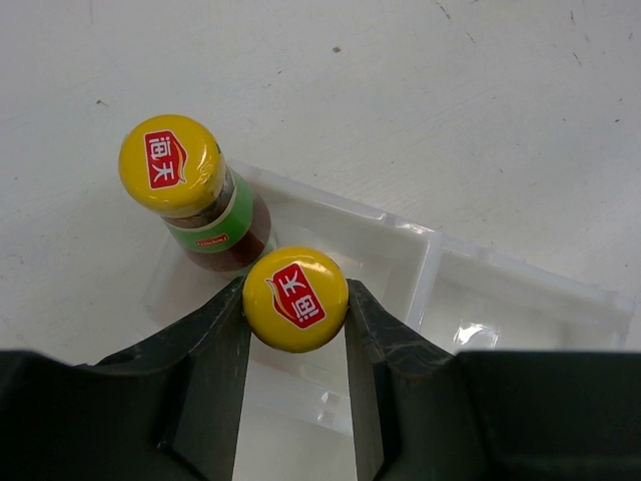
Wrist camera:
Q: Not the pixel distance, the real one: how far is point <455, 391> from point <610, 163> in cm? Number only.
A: 41.3
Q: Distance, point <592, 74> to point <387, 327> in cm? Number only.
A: 40.6
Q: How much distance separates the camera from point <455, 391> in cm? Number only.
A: 4.0
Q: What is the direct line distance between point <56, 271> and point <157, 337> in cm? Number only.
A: 26.6
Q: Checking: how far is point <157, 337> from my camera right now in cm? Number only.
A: 9.0
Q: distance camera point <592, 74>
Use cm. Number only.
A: 36.6
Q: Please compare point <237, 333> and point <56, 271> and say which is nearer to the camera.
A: point <237, 333>
